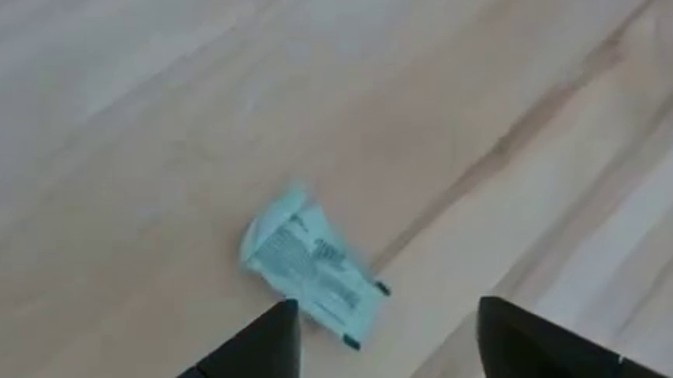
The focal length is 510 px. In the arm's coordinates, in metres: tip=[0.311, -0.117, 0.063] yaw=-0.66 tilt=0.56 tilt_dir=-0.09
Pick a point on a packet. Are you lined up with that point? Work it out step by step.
Packet: at (311, 265)
Where the gripper would land: (274, 272)
Offset right in the image ≈ 0.014 m
Offset up in the image ≈ 0.002 m
Image right, in the arm's axes = (cos(yaw), sin(yaw)) = (cos(-0.66), sin(-0.66)) = (0.790, -0.613)
Image up, in the arm's axes = (-sin(yaw), cos(yaw)) = (0.613, 0.790)
Move = offset right × image right + offset up × image up = 0.014 × (0.790, -0.613) + 0.002 × (0.613, 0.790) = (0.012, -0.007) m
New position = tip + move = (0.311, -0.117) + (0.012, -0.007) = (0.323, -0.124) m
Distance to move = √(0.012² + (-0.007)²) = 0.014 m
Lined up (within 0.02 m)? 0.014 < 0.02, so yes
